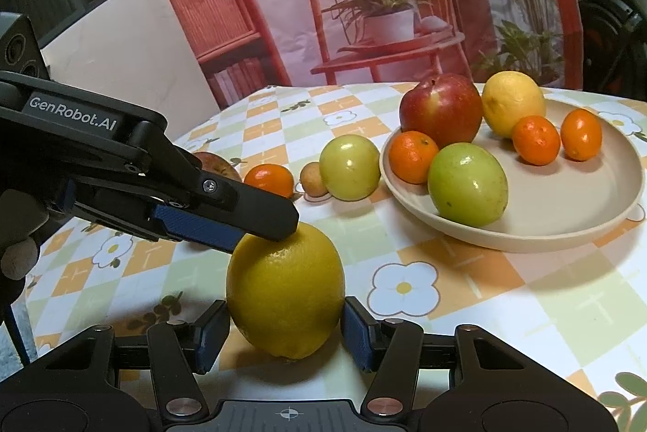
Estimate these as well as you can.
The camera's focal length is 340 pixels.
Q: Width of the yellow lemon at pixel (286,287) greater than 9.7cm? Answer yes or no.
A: no
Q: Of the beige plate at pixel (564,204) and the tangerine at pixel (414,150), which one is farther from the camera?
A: The tangerine is the farther one.
